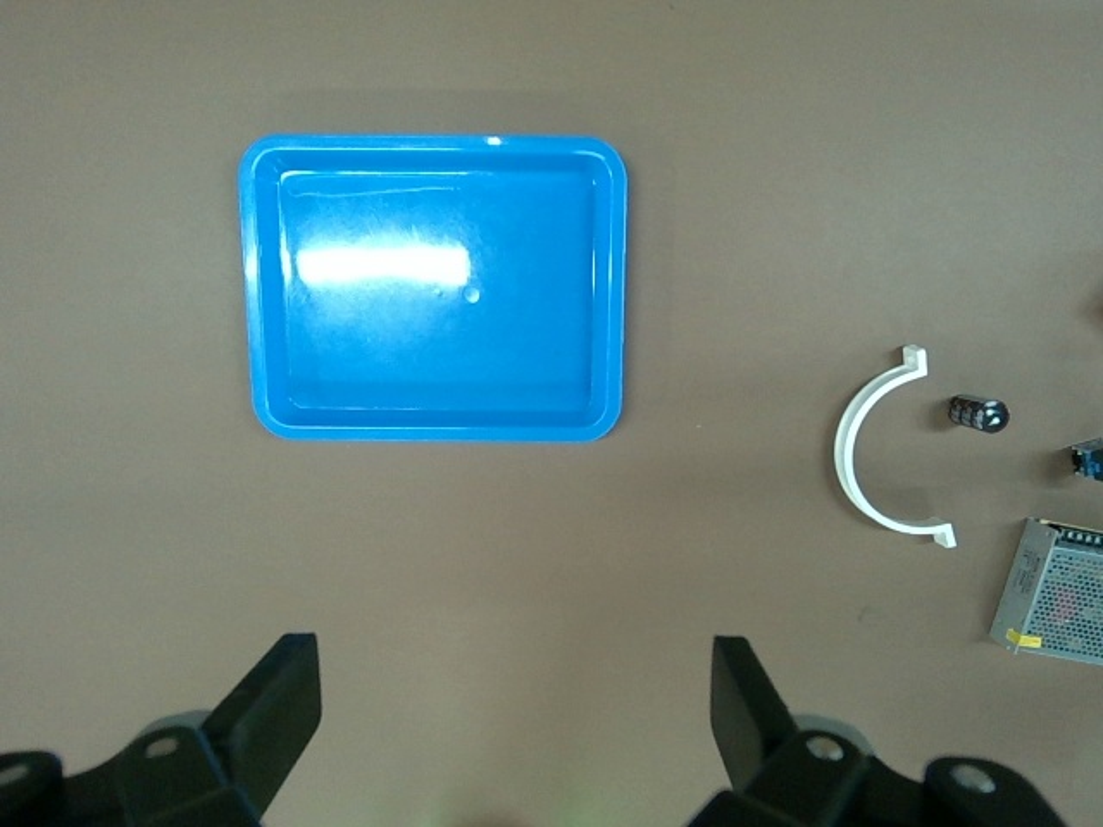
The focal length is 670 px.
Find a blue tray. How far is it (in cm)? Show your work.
Location: (435, 276)
Endpoints: (244, 286), (622, 289)
Apparent size = √((622 - 244)² + (289 - 286)²) = 378 px
Physical size ≈ 33.3 cm
Distance = focal length · physical size / apparent size = 670 · 33.3 / 378 = 59.0 cm
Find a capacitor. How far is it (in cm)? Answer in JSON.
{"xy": [986, 414], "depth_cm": 59.0}
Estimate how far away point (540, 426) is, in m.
0.614
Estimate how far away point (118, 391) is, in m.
0.624
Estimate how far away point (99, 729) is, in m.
0.682
